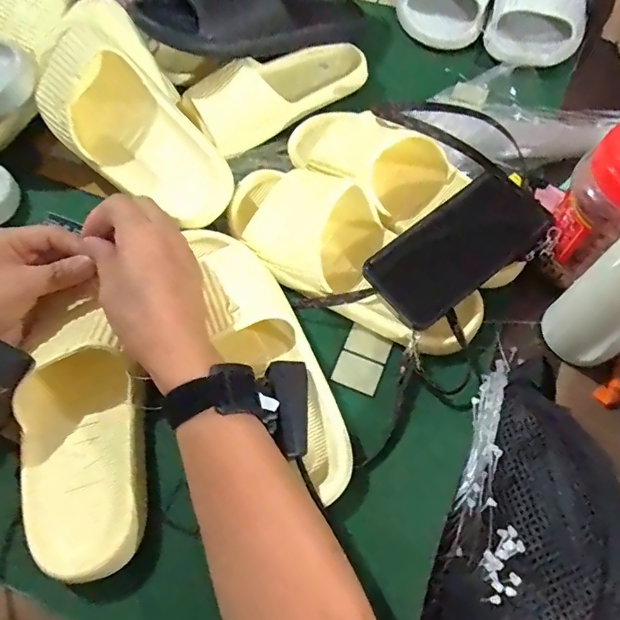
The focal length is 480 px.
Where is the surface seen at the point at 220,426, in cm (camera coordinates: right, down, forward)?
(-5.6, 7.2, 29.7)

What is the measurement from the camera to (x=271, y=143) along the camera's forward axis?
1.744ft

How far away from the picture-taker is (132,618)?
0.332 meters

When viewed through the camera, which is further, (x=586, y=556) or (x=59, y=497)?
(x=59, y=497)

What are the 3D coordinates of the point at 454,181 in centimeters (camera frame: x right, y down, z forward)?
(14.2, -12.7, 47.0)

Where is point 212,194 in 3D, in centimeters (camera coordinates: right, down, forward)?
(-8.7, -10.3, 42.6)

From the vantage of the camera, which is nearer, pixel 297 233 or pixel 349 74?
pixel 297 233

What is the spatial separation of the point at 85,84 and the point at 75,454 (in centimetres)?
33.9

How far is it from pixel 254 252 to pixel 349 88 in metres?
0.254

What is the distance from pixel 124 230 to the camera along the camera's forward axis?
0.328 metres

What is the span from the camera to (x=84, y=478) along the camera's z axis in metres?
0.358

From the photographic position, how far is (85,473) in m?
0.359

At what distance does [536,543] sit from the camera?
270 mm

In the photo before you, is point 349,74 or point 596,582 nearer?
point 596,582

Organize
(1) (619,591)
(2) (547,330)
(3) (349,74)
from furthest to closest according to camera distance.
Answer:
(3) (349,74)
(2) (547,330)
(1) (619,591)

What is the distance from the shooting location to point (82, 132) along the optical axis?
486 millimetres

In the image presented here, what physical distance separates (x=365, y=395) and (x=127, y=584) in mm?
226

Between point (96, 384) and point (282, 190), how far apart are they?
23.6cm

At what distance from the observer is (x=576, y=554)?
0.262 m

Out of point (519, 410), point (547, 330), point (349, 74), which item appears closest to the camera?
point (519, 410)

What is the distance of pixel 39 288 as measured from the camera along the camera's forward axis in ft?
1.210

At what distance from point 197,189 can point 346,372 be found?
20.7cm

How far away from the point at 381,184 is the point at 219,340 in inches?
8.81
